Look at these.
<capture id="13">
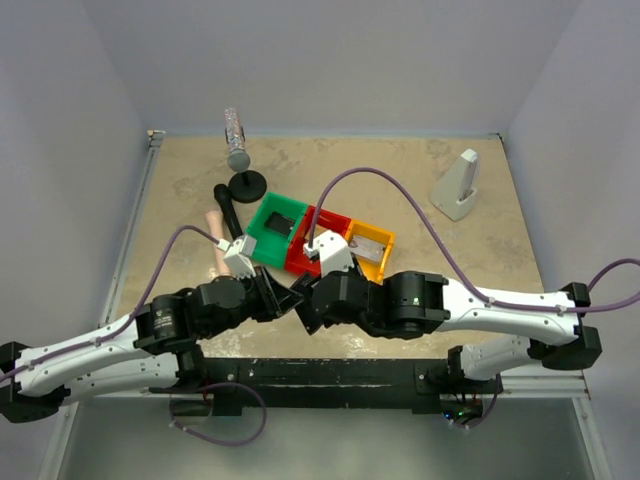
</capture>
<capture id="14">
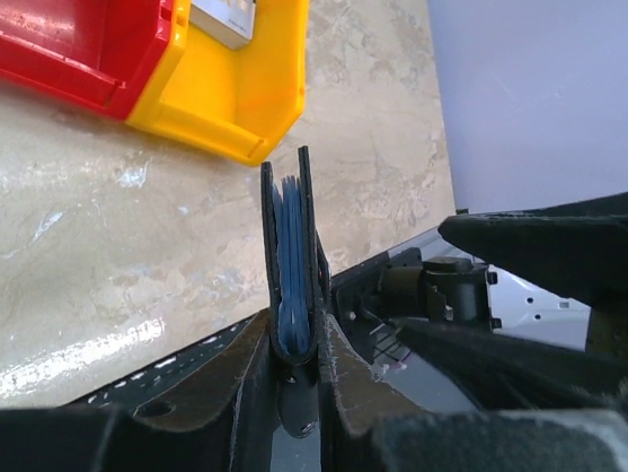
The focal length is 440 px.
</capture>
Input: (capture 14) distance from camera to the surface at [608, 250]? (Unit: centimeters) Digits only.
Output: 16.6
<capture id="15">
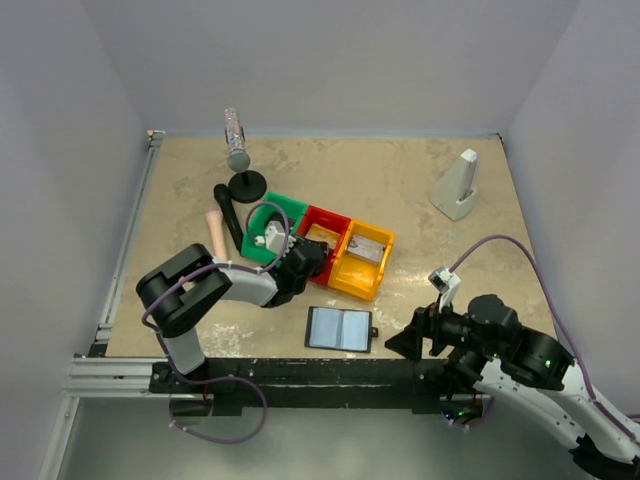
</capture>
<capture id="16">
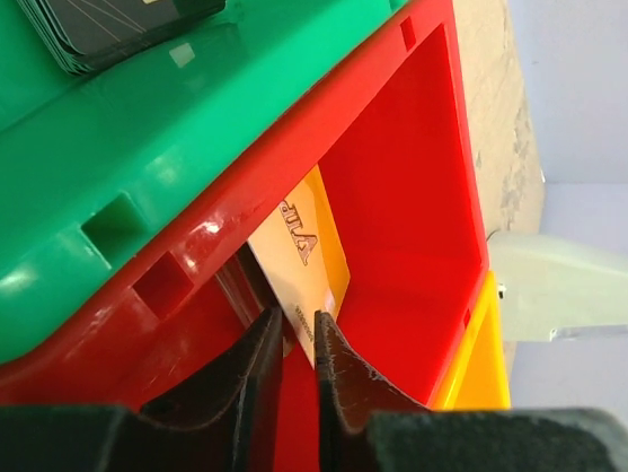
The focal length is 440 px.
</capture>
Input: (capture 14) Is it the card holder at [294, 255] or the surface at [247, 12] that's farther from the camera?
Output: surface at [247, 12]
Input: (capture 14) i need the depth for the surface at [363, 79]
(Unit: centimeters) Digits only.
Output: 56.6
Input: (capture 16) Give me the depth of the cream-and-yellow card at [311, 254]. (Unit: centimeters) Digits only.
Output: 17.2
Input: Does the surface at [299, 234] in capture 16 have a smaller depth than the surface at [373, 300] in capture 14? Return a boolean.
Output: True
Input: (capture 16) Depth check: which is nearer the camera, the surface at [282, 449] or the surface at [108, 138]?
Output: surface at [108, 138]
